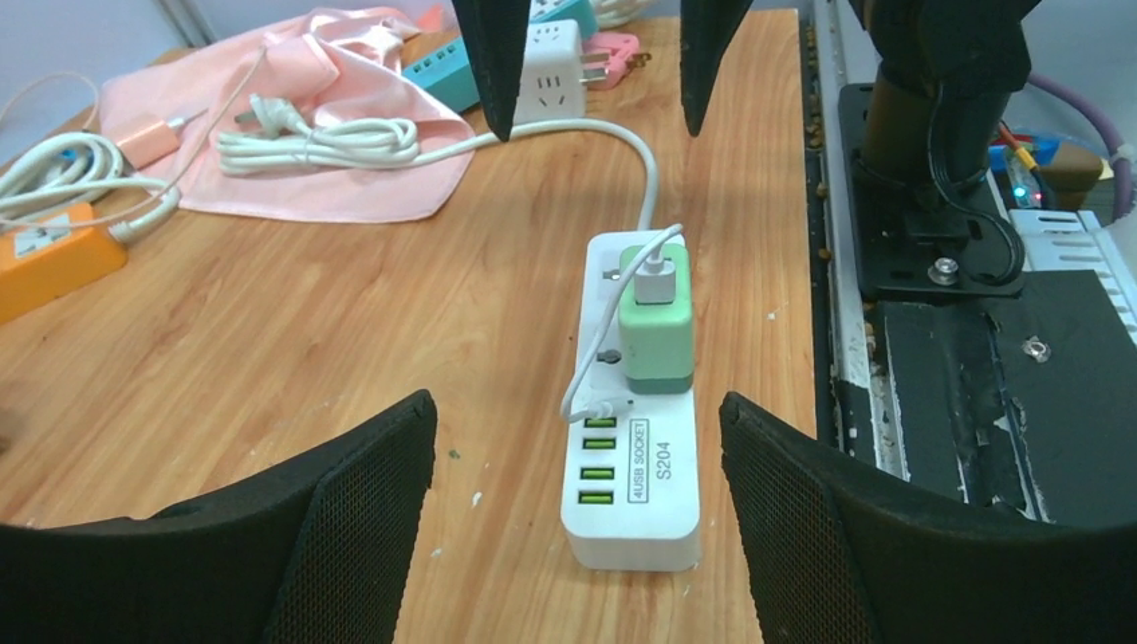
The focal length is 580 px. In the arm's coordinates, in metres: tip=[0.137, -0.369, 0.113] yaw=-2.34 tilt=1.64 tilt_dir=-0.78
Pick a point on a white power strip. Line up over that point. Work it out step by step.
White power strip: at (629, 495)
Where the gripper would land: (611, 520)
Offset right in the image ≈ 0.007 m
Offset up in the image ≈ 0.009 m
Image right, in the arm's axes = (cos(yaw), sin(yaw)) = (cos(-2.34), sin(-2.34)) = (-0.696, -0.718)
Image up, in the arm's axes = (-sin(yaw), cos(yaw)) = (0.718, -0.696)
Move = offset right · image right + offset up · image up = 0.007 · (-0.696, -0.718) + 0.009 · (0.718, -0.696) = (0.002, -0.011) m
Goal = tip + move = (0.137, -0.369) + (0.002, -0.011) = (0.139, -0.380) m
Length of the move = √(0.002² + (-0.011)²) = 0.011 m
Lined up already (within 0.02 m)? 0.011 < 0.02, so yes
